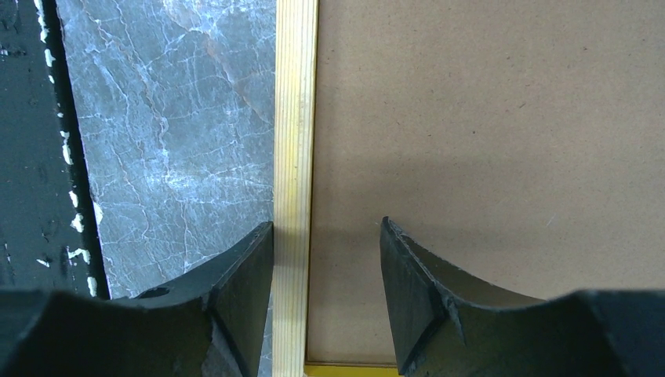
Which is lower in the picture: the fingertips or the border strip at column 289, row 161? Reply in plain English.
The fingertips are lower in the picture.
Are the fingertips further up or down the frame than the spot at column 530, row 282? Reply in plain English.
The fingertips are further up in the frame.
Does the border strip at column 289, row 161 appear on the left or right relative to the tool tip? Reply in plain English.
Left.
